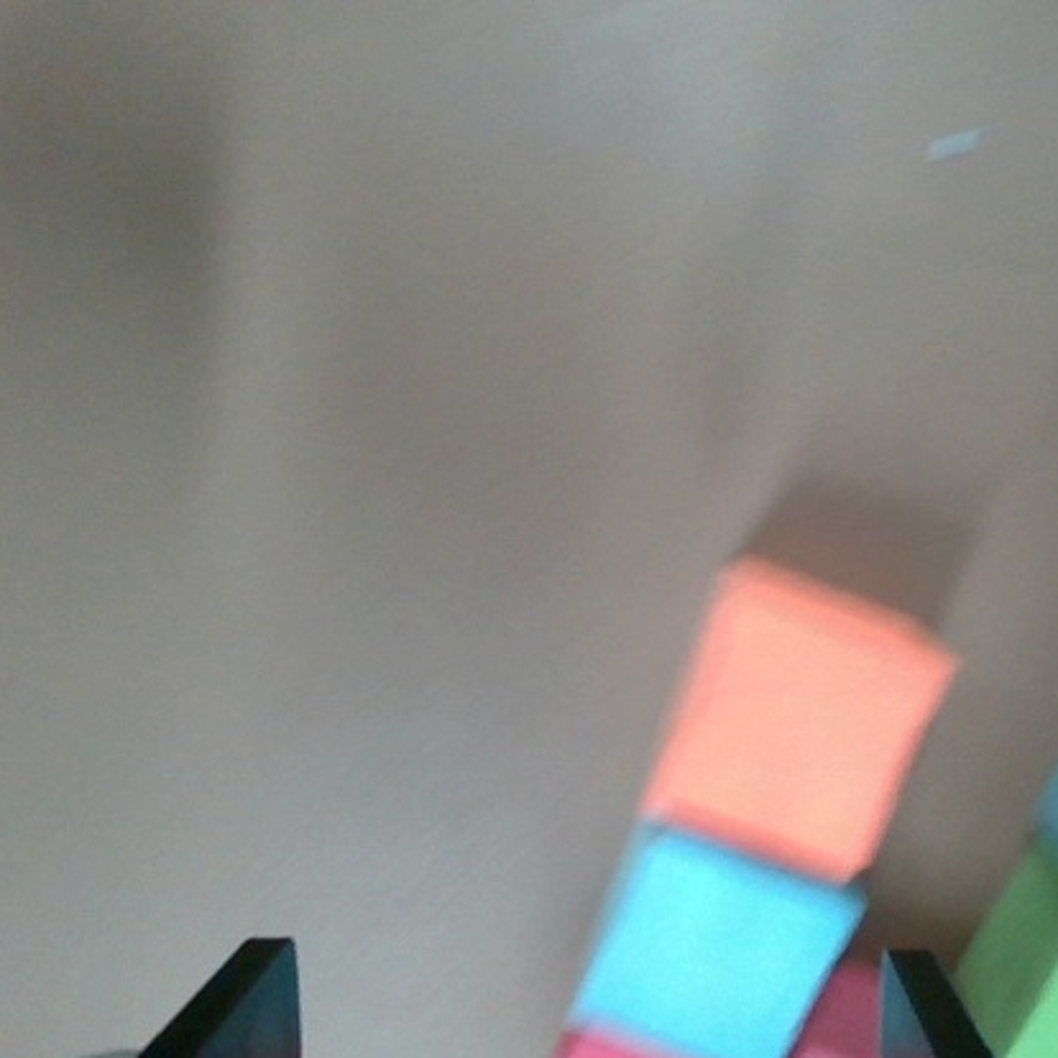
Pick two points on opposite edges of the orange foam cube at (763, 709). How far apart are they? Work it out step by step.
Physical span: about 6.1 cm
Opposite edges: (686, 682), (907, 761)
Apparent span = sqrt((907 - 686)^2 + (761 - 682)^2) = 235 px
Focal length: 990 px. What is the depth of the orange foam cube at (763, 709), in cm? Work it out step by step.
Distance from the camera = focal length * physical span / apparent span = 990 * 6.1 / 235 = 25.7 cm
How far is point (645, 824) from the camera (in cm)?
32.6
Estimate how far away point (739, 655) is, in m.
0.253
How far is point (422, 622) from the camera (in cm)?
31.8
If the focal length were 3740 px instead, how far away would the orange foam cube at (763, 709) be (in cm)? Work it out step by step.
Distance from the camera = focal length * physical span / apparent span = 3740 * 6.1 / 235 = 97.1 cm
